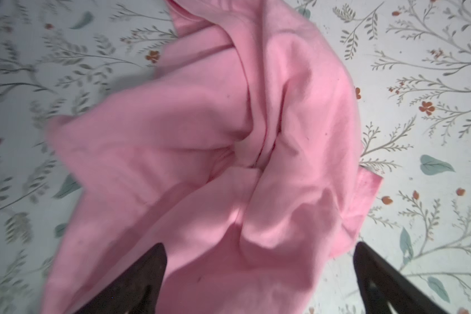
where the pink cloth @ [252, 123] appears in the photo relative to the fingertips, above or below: Above.
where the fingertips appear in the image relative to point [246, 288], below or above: Above.
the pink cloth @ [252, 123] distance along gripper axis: 0.10 m.
